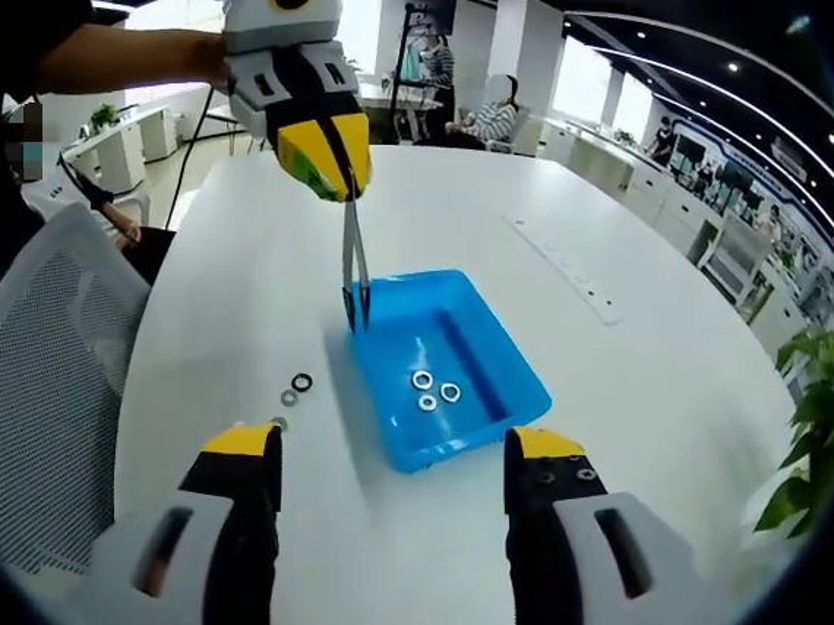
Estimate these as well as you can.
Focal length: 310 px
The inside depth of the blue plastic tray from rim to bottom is 4.9 cm.
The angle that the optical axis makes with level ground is 44°.
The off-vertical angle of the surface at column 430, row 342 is 90°.
